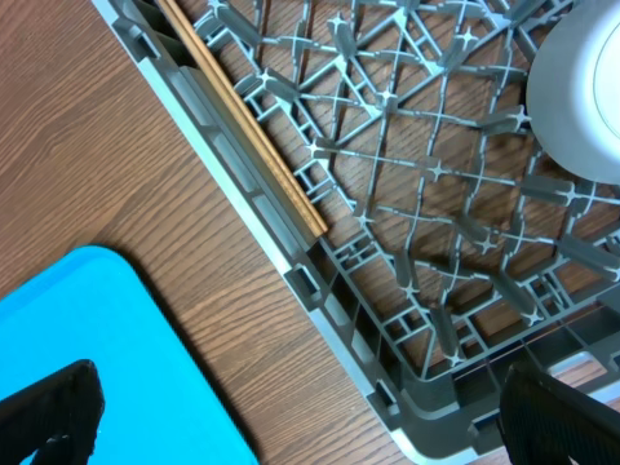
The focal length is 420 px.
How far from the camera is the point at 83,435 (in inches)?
3.44

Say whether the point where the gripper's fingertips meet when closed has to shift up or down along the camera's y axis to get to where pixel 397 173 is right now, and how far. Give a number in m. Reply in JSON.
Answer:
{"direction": "up", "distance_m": 0.082}

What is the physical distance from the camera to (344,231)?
35.7 centimetres

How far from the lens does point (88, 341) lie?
0.422 meters

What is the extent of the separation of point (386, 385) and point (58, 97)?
37.8 centimetres

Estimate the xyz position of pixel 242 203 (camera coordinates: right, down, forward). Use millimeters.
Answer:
(-42, -18, 260)

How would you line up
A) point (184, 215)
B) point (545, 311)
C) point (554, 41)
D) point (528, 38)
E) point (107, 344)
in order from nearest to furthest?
1. point (554, 41)
2. point (528, 38)
3. point (545, 311)
4. point (184, 215)
5. point (107, 344)

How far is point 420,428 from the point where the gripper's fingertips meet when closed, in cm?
22.8

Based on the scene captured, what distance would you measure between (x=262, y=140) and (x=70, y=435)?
0.279 m

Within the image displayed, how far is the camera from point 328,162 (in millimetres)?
345

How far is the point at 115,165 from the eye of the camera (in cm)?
38.3

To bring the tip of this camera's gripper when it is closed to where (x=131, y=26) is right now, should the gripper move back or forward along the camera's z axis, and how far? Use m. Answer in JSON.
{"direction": "forward", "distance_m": 0.169}

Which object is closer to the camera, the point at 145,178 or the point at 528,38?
the point at 528,38

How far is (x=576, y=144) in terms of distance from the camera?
242 millimetres

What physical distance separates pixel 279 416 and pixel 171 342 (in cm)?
12.7

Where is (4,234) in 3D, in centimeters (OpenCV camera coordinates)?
(-31.3, 0.2, 41.8)

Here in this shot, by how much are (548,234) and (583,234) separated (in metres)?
0.024

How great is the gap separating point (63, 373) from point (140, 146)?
32.8 centimetres

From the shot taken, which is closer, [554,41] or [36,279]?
[554,41]

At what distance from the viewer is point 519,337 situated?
0.340 meters

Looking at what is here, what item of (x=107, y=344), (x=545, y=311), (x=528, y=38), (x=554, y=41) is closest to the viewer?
(x=554, y=41)

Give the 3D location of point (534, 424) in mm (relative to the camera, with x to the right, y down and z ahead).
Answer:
(44, 38, 84)

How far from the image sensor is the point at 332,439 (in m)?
0.397

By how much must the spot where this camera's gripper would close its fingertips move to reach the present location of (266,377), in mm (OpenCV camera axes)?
(-39, 103, 302)

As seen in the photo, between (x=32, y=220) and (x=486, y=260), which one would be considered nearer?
(x=486, y=260)

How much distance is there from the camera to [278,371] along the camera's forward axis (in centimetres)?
39.3

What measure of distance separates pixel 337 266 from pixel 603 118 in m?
0.208
